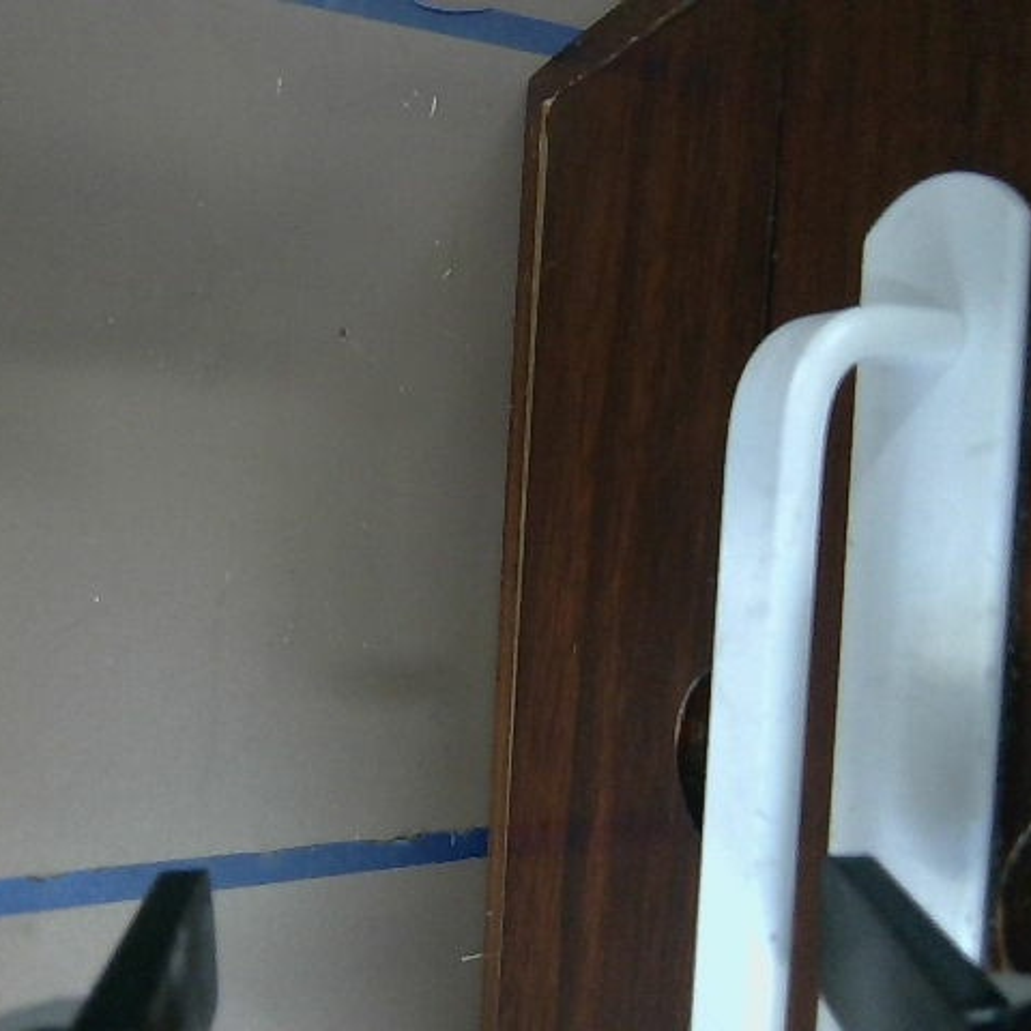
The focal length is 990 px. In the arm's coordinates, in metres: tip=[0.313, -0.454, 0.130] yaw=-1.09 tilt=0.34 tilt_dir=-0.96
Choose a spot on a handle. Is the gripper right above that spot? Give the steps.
Handle: at (931, 342)
Where the gripper would land: (324, 701)
Offset right in the picture ≈ 0.050 m
Offset up in the picture ≈ 0.083 m
Picture right, in the arm's axes = (cos(yaw), sin(yaw)) = (cos(-1.09), sin(-1.09)) = (0.462, -0.887)
Picture up, in the arm's axes = (-sin(yaw), cos(yaw)) = (0.887, 0.462)
Move = offset right × picture right + offset up × picture up = 0.050 × (0.462, -0.887) + 0.083 × (0.887, 0.462) = (0.097, -0.006) m
Goal = tip + move = (0.313, -0.454) + (0.097, -0.006) = (0.410, -0.460) m
Distance to move = √(0.097² + (-0.006)²) = 0.097 m
Lined up (within 0.02 m)? 0.097 ≥ 0.02, so no
